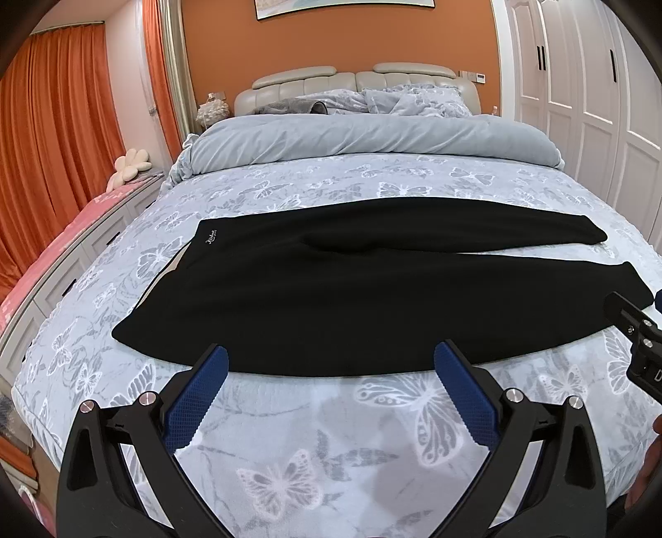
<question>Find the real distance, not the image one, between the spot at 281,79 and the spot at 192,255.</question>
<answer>1.730 metres</answer>
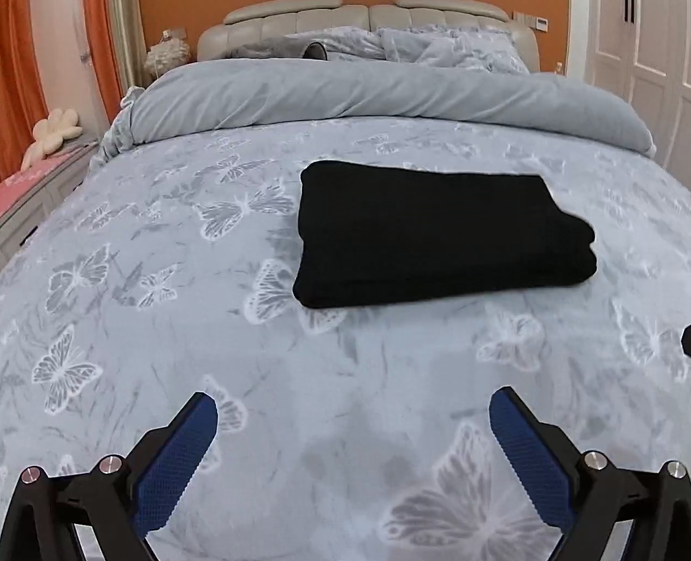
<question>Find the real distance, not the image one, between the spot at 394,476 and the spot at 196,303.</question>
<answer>0.245 metres</answer>
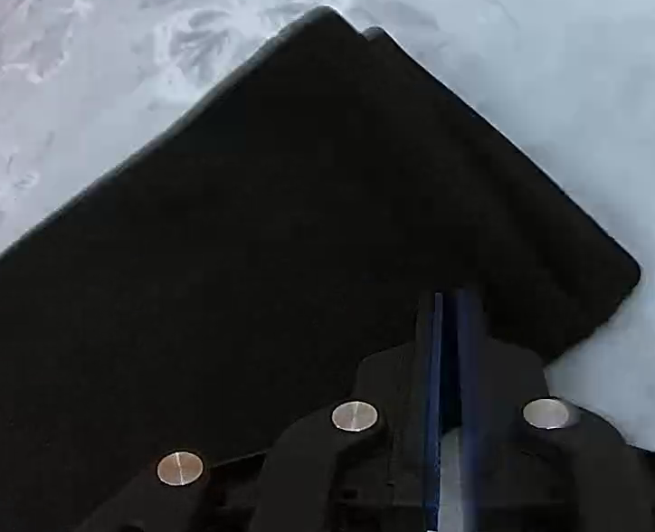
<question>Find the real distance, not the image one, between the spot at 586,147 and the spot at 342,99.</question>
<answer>0.076 metres</answer>
